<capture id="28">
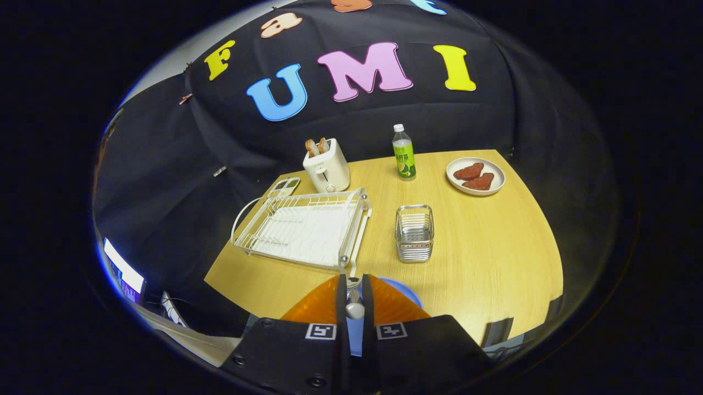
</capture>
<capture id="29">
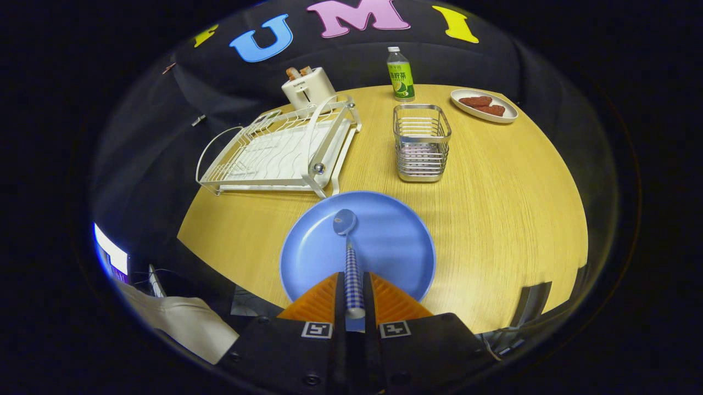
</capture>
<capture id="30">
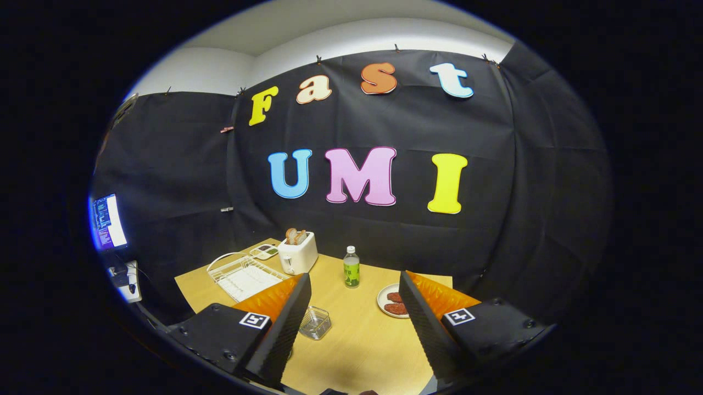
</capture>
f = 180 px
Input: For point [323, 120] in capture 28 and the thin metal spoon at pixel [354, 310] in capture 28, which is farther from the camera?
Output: Point [323, 120] in capture 28
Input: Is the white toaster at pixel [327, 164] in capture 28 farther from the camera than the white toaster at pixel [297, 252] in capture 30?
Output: Nope
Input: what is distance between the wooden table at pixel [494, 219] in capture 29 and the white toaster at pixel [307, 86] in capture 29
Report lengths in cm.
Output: 52.7 centimetres
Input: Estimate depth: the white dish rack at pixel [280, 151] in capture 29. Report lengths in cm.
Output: 41.4 centimetres
